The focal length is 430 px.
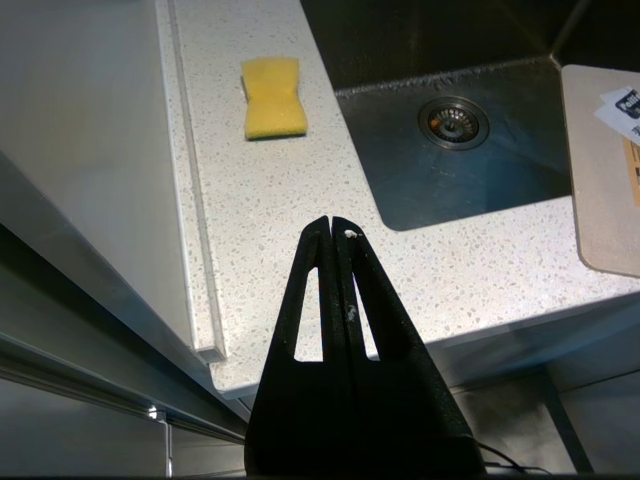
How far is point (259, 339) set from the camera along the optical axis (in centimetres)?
33.0

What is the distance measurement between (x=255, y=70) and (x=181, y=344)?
0.955 feet

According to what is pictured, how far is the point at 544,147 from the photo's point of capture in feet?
2.35

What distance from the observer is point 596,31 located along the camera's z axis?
2.370 ft

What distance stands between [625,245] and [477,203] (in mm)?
290

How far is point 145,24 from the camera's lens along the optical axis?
1.170 feet

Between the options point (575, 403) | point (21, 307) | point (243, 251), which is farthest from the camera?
point (575, 403)

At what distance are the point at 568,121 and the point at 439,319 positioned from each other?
25.6 centimetres

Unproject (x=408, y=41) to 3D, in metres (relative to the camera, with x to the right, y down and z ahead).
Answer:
(0.140, -0.318, 0.707)

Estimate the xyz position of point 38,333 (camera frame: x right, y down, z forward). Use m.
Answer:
(-0.115, 0.038, 0.169)

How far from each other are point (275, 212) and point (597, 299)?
27.4 centimetres

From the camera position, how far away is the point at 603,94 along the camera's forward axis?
0.46 metres

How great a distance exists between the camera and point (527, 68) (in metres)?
0.80

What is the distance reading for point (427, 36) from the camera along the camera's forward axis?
27.95 inches

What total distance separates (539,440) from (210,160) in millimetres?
1089

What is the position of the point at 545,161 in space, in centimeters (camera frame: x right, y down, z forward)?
(35.3, -12.5, 70.4)

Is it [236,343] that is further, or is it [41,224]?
[236,343]

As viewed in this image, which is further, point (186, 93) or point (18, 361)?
point (186, 93)

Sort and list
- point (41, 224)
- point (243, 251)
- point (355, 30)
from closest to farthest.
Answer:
point (41, 224)
point (243, 251)
point (355, 30)

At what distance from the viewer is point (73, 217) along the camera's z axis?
5.24 inches

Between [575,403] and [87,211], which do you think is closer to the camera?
[87,211]

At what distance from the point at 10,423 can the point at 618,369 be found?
3.264 ft

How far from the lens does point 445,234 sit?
1.245ft
